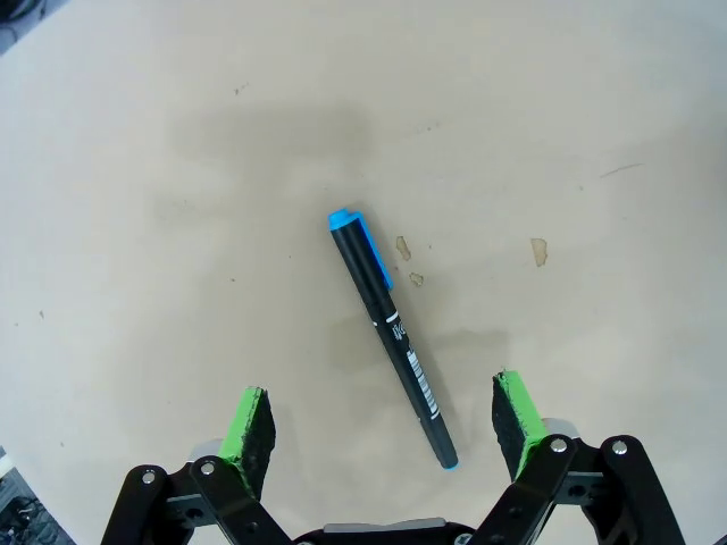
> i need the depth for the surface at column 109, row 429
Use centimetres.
around 18.4 cm
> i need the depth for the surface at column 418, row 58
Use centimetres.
around 14.1 cm
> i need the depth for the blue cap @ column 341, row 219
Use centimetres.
around 14.8 cm
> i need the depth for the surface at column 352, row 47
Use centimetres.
around 13.9 cm
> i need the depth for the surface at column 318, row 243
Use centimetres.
around 15.9 cm
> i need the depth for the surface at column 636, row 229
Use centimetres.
around 15.8 cm
